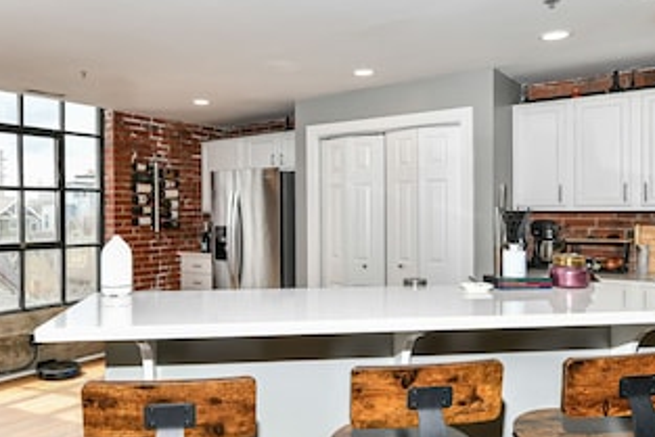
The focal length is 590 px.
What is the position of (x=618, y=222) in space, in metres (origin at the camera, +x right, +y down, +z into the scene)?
(1.99, 0.03, 4.10)

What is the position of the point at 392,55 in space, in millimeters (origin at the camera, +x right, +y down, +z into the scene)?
(400, -1011, 3683)

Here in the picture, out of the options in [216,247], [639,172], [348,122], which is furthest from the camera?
[216,247]

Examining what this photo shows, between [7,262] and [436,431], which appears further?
[7,262]

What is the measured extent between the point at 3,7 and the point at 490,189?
308 centimetres

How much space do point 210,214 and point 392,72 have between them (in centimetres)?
256

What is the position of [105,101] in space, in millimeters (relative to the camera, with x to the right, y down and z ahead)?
(-1858, -982, 4939)

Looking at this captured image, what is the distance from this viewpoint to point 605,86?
4.18 meters

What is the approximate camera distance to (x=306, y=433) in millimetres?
1799

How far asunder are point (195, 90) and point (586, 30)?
280cm

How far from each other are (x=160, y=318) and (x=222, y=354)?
0.30 m

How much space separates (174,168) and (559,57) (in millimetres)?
3875

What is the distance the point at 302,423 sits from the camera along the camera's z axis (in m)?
1.80

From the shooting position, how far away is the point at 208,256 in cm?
579

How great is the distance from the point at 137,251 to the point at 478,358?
4.51m

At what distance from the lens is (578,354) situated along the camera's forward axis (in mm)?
1895

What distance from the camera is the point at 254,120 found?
6051 millimetres

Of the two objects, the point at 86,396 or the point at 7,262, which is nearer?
the point at 86,396

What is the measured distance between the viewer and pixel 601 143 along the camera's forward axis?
387cm

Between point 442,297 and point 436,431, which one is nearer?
point 436,431

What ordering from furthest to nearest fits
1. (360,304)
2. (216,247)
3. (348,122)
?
(216,247)
(348,122)
(360,304)

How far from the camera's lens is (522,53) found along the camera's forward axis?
12.0ft

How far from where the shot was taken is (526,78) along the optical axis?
4.30m
